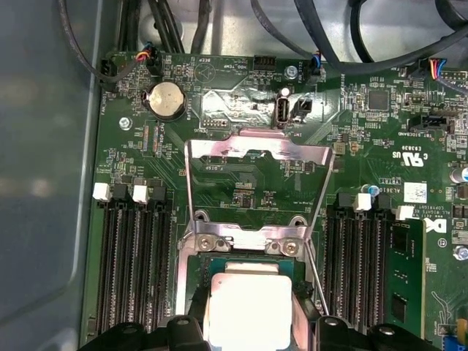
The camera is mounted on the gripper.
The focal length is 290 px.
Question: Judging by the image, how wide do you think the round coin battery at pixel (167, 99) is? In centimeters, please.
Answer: My estimate is 2.1 cm.

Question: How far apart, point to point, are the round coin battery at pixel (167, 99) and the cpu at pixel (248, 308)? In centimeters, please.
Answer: 12.2 cm or so.

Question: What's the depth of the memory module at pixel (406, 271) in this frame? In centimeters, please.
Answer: Estimated at 14.1 cm.

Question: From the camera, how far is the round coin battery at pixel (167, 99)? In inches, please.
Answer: The camera is 6.4 in from the round coin battery at pixel (167, 99).

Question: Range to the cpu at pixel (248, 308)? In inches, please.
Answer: Somewhere near 5.9 in.

